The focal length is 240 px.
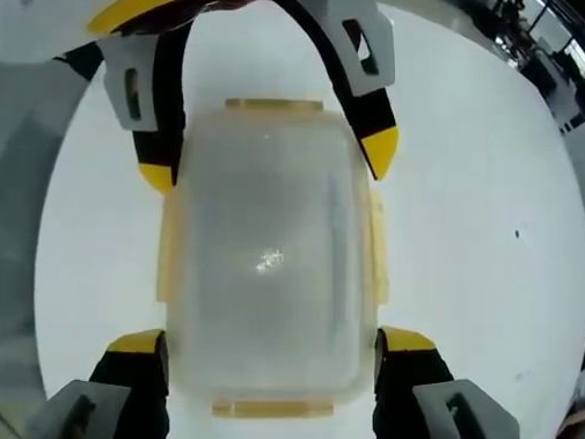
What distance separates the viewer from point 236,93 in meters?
0.23

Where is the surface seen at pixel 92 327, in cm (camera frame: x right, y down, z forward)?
(-17.8, 10.1, 15.1)

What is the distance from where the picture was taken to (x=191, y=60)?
238 millimetres

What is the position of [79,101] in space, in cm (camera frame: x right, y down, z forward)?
(-29.2, -16.6, 21.3)

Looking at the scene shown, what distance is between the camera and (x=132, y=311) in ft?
0.53

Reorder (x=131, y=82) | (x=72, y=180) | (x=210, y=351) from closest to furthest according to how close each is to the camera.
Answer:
(x=131, y=82), (x=210, y=351), (x=72, y=180)

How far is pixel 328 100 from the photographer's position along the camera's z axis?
0.24 metres

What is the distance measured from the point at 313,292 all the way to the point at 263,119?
0.12 metres

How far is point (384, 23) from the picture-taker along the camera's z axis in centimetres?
6.2

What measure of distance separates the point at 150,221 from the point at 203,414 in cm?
17.4

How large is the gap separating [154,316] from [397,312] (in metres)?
0.20

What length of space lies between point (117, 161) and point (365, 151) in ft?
0.74

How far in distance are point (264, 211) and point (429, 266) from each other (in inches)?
6.40

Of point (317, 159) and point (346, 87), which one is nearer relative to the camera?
point (346, 87)

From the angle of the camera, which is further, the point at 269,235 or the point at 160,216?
the point at 160,216

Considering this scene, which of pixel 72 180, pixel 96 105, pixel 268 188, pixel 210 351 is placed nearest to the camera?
pixel 210 351

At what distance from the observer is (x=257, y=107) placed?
15.3 centimetres

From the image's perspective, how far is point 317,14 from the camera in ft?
0.20

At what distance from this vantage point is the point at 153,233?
0.18 m

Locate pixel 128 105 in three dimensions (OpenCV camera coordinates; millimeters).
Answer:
(-76, -53, 86)

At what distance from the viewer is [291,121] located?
16.3cm

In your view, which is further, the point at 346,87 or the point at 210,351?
the point at 210,351
